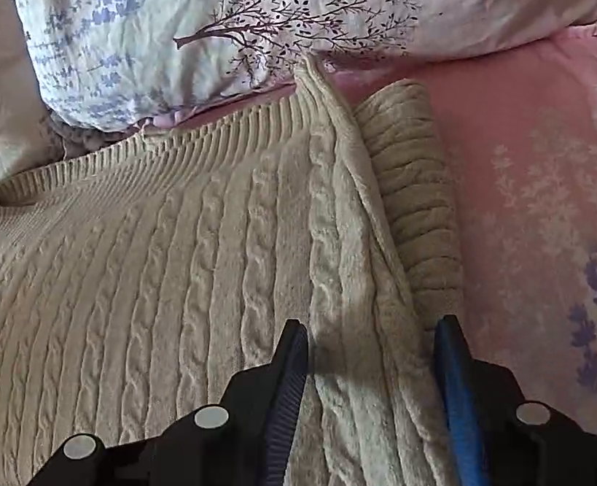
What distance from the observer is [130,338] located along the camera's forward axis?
0.173 m

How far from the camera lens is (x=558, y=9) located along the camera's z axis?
206mm

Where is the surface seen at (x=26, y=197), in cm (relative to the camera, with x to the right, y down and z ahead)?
(-24.0, -3.5, 34.0)

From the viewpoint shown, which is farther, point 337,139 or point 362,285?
point 337,139

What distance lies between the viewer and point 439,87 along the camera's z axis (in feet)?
0.767

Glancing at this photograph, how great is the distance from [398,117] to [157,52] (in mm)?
158

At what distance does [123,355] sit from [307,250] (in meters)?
0.087

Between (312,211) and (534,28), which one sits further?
(534,28)

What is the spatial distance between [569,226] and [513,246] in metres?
0.025

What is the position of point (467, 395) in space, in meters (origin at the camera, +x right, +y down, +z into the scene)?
(0.034, 0.032, 0.084)

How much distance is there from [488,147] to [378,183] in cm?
6.8

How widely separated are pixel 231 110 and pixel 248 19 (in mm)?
71

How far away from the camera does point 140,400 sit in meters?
0.153

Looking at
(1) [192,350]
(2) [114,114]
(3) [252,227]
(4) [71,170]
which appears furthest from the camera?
(4) [71,170]

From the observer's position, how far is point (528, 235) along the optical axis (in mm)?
159

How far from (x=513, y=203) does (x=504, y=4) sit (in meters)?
0.117

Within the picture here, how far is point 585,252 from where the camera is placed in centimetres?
14.4

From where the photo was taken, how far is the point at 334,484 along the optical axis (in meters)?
0.106

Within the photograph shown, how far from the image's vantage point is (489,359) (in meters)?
0.138

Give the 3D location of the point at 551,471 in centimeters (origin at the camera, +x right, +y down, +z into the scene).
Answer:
(3.9, 3.8, 5.8)

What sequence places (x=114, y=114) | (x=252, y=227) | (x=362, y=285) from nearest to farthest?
(x=362, y=285)
(x=252, y=227)
(x=114, y=114)

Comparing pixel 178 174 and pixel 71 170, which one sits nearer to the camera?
pixel 178 174

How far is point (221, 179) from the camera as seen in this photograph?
0.210 meters
